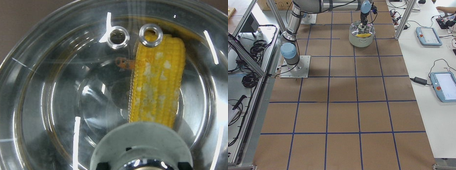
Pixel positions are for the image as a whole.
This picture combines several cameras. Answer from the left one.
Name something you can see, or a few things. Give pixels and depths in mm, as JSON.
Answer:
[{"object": "corn", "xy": [157, 83], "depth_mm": 221}]

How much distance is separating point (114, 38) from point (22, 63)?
0.281 feet

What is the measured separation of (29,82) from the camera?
0.200 m

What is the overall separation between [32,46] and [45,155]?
112 mm

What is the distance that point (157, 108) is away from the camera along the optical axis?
0.739 feet

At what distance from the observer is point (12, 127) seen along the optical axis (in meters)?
0.200

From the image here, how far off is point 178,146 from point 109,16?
4.59 inches

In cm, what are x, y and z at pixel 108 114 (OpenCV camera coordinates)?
(-0.7, 3.8, 29.0)

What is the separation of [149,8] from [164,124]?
115 millimetres

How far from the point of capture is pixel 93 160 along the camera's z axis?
6.08 inches

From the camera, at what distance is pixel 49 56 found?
0.201m

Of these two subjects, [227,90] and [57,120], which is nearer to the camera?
[227,90]

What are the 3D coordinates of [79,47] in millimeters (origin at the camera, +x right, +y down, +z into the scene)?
(-33, -36, 224)

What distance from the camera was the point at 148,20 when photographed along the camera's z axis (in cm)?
19.1

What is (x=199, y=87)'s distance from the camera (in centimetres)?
24.5

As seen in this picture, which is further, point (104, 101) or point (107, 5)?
point (104, 101)

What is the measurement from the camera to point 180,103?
10.43 inches

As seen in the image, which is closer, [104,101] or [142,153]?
[142,153]
